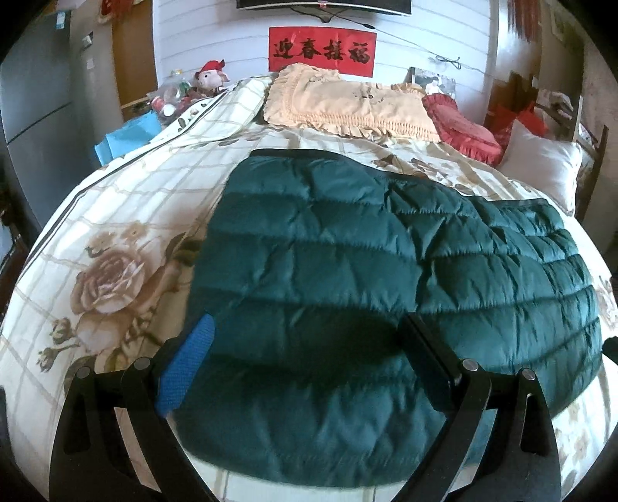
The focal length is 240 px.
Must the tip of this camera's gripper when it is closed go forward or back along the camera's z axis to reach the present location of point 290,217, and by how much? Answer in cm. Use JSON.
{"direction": "forward", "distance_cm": 3.0}

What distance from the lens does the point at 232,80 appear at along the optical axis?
890 millimetres

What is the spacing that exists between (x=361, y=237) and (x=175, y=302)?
0.615 ft

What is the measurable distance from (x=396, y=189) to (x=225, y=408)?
0.19m

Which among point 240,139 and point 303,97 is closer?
point 240,139

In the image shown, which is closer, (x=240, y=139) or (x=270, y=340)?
(x=270, y=340)

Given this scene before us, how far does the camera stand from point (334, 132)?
2.424 ft

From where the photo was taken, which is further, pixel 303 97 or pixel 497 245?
pixel 303 97

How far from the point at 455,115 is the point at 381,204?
3.246 ft

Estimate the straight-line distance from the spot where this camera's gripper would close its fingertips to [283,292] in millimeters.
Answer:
17

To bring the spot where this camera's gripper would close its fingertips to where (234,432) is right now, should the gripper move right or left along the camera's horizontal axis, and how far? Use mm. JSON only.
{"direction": "left", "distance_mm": 33}

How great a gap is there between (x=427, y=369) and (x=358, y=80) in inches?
46.37

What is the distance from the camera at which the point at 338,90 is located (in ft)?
2.42

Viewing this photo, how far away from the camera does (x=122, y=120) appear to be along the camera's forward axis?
984 millimetres

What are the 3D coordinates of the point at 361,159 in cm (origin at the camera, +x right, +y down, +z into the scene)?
(11.4, -18.8, 44.6)

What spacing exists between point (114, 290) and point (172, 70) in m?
1.24

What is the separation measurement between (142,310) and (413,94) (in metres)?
1.16

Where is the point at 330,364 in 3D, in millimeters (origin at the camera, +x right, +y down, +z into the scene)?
(12, 55, 108)

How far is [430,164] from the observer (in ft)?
1.54

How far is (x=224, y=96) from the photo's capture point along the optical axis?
72.9cm

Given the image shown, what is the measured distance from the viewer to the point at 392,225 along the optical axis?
15.3 cm

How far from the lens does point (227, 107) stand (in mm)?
699

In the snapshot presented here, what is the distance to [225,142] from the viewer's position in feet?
1.74

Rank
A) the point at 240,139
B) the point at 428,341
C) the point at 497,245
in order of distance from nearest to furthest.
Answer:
the point at 428,341, the point at 497,245, the point at 240,139

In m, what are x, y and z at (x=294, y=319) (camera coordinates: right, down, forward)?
(-0.006, 0.036, 0.122)

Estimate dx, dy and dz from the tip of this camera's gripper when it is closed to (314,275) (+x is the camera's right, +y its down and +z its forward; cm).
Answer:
(0.5, -2.2, 0.3)

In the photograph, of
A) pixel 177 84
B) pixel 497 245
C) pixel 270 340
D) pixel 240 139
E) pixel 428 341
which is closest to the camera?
pixel 428 341
